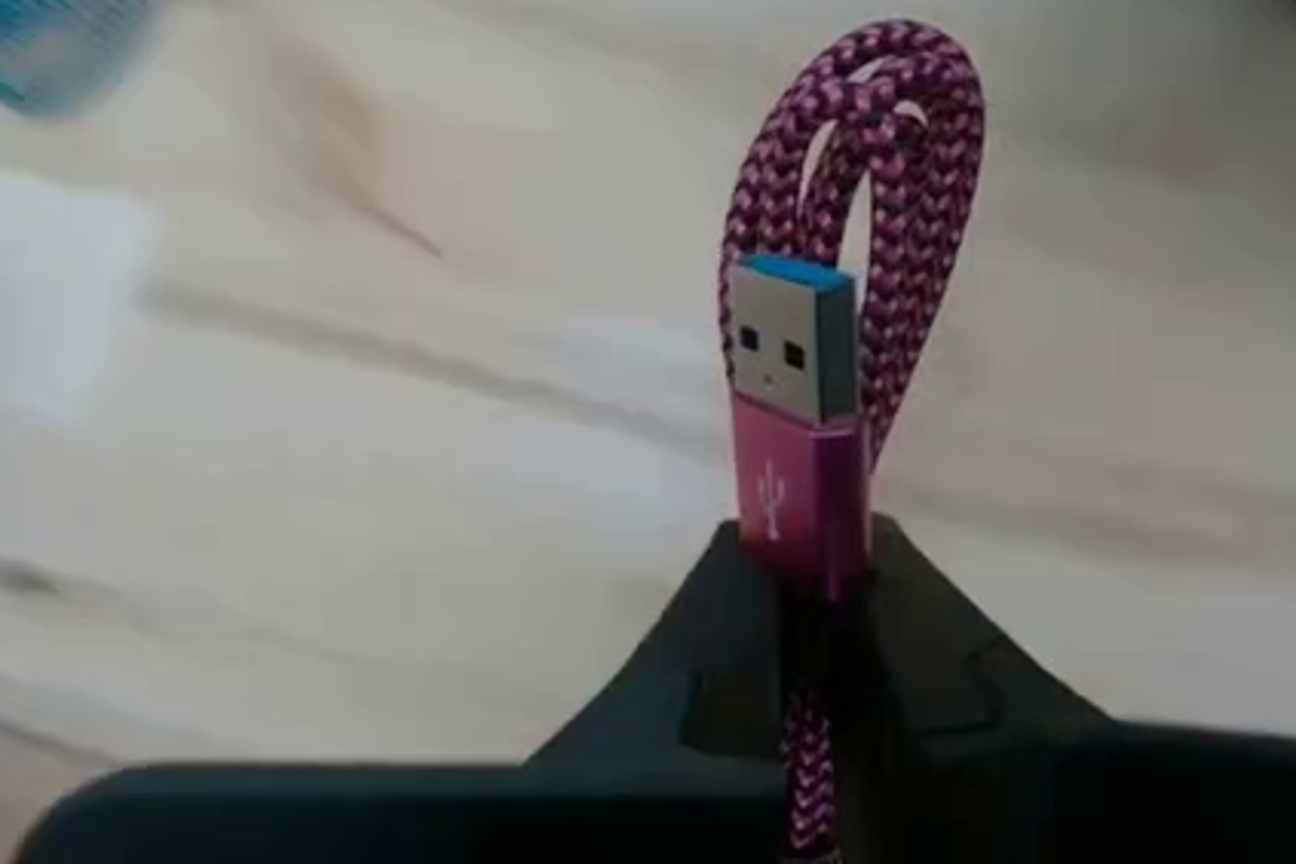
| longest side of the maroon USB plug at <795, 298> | 3 centimeters |
